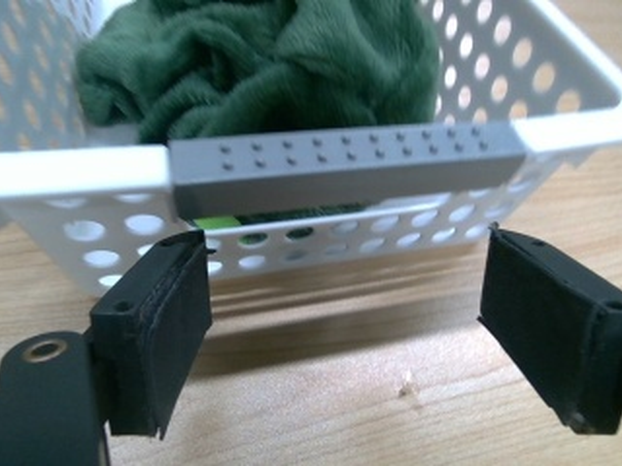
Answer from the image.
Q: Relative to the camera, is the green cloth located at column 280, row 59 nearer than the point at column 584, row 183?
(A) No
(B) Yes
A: (B)
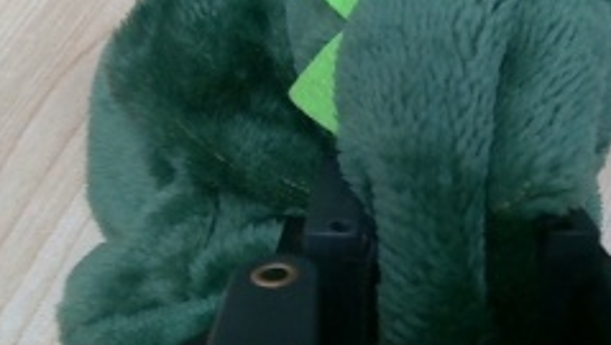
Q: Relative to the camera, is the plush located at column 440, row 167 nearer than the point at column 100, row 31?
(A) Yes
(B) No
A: (A)
